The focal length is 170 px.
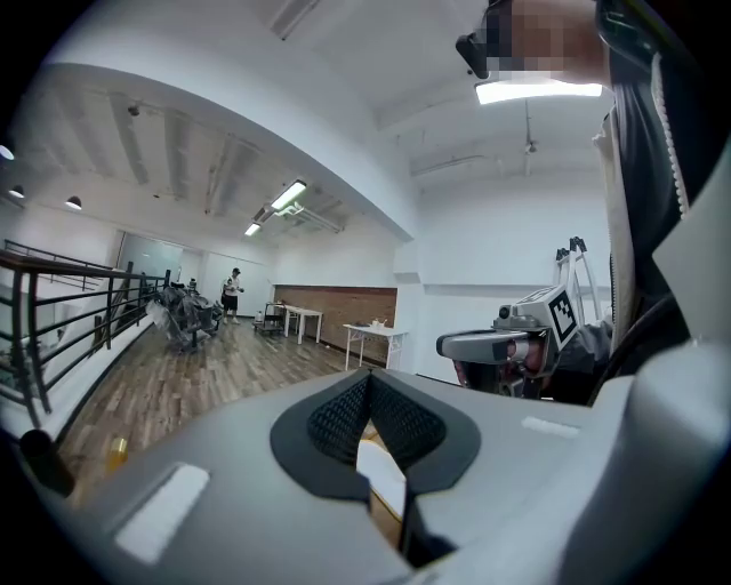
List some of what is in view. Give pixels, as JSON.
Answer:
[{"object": "person", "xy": [232, 290]}]

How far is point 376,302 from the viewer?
3.221 m

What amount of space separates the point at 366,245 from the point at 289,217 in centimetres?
206.0

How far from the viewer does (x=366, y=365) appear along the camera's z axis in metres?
2.899

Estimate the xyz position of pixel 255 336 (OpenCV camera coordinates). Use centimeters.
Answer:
(-261.9, 117.6, 352.8)

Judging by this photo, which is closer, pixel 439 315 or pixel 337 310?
pixel 439 315

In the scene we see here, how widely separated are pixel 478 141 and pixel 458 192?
2.679 ft

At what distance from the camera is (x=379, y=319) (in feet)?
10.244

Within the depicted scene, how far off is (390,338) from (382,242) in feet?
6.136

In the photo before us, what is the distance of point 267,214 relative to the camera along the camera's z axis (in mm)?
3375

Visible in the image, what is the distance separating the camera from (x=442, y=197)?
2.458m

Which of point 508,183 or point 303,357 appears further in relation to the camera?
point 303,357

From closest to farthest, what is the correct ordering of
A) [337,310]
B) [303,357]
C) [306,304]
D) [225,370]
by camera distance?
[225,370]
[303,357]
[337,310]
[306,304]

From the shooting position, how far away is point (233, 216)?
14.893ft

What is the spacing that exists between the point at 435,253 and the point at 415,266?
0.390 m

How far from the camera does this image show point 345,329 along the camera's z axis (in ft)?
11.860

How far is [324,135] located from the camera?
119.8 cm

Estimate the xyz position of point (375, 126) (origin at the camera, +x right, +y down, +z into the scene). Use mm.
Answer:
(100, -2018, 1695)
